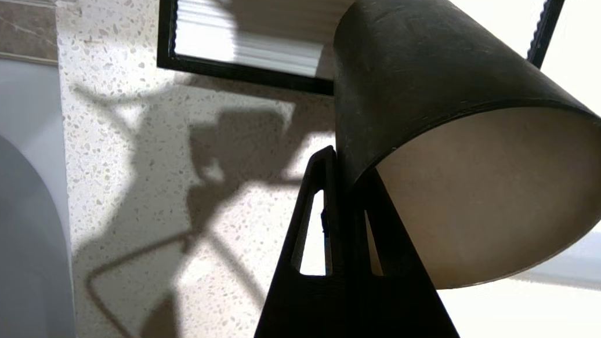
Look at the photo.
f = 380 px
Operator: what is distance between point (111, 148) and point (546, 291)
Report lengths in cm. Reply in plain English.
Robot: Point (546, 291) lies at a distance from point (111, 148) of about 40.4 centimetres.
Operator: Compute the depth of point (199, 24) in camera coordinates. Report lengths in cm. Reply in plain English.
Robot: The depth of point (199, 24) is 23.5 centimetres.
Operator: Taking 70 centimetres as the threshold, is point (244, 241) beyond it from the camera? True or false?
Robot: false
